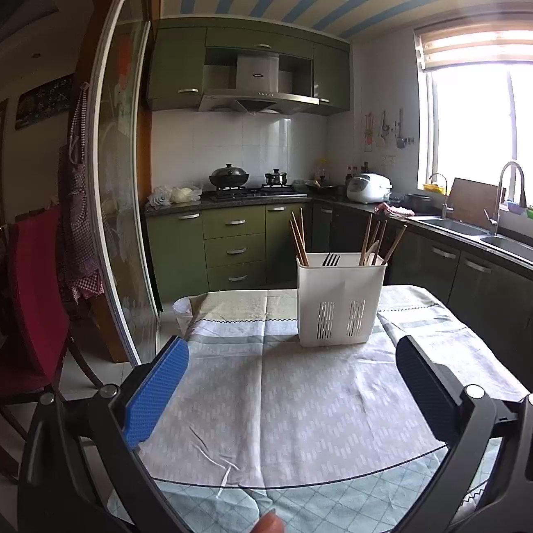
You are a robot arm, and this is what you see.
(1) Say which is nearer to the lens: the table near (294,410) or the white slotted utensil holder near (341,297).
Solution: Closer: the table
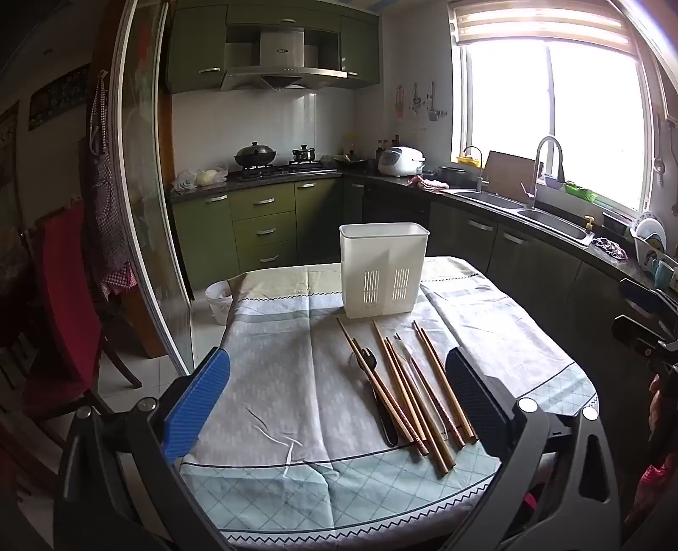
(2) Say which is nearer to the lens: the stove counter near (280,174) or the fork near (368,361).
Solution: Closer: the fork
